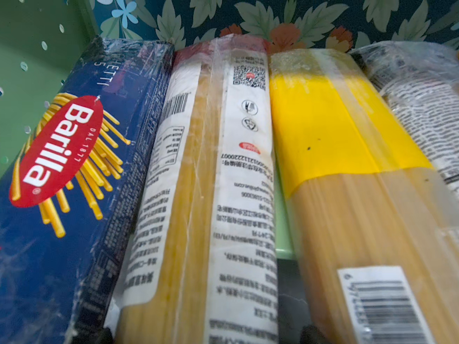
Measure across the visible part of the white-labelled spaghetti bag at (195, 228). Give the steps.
True size ≈ 6.6 cm
Endpoints: (136, 227), (275, 231)
Apparent size = √((275 − 136)² + (231 − 227)²) = 139 px
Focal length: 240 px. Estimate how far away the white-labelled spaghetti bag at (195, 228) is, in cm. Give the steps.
Depth = focal length × true size ÷ apparent size = 240 × 6.6 ÷ 139 = 11.4 cm
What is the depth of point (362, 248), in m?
0.101
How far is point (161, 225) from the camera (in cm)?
10.7
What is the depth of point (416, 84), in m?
0.169
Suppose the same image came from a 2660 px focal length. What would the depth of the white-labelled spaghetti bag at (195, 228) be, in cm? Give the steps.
Depth = focal length × true size ÷ apparent size = 2660 × 6.6 ÷ 139 = 126.3 cm
